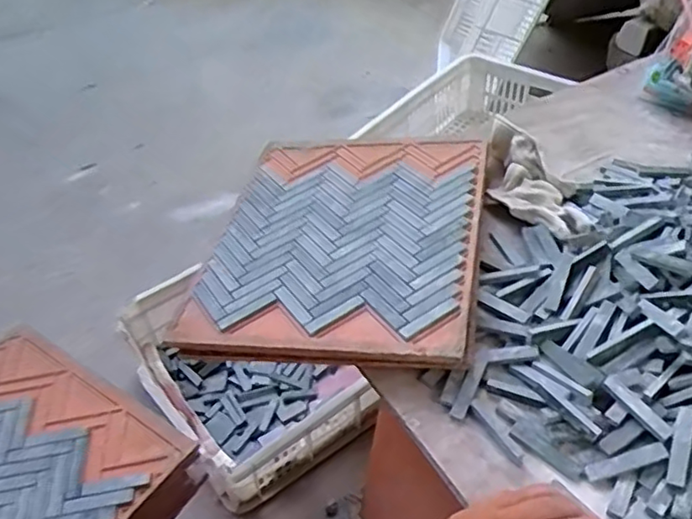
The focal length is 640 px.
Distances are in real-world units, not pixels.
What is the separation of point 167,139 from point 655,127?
1.055 metres

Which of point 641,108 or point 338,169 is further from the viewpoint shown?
point 641,108

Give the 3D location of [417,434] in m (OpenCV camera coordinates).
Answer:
(0.065, 0.158, 0.578)

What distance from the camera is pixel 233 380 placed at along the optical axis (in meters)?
1.103

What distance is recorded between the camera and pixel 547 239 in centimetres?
69.8

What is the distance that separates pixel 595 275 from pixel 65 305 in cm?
102.9

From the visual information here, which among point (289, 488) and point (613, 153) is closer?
point (613, 153)

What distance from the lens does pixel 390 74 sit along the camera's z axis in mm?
1752

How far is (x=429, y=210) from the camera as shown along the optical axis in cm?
72.1

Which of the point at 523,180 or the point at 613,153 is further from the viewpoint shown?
the point at 613,153

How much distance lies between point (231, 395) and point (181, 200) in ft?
2.094

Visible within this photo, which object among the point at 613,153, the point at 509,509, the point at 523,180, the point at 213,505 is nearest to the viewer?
the point at 509,509

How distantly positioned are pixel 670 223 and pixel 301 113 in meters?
1.228

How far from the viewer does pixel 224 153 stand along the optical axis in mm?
1700

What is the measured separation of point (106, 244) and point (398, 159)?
28.85 inches

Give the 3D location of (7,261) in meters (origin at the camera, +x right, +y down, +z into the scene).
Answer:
(-0.601, 0.004, 1.139)

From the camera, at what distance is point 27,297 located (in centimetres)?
119.9

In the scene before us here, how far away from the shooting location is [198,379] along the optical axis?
3.595 feet

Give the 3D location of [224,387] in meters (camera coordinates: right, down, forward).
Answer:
(-0.208, 0.219, 1.096)

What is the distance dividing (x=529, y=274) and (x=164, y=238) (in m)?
0.919

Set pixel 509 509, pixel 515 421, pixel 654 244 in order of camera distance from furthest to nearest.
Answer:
pixel 654 244, pixel 515 421, pixel 509 509

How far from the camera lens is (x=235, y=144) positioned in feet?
5.594

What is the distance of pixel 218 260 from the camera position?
2.213 feet
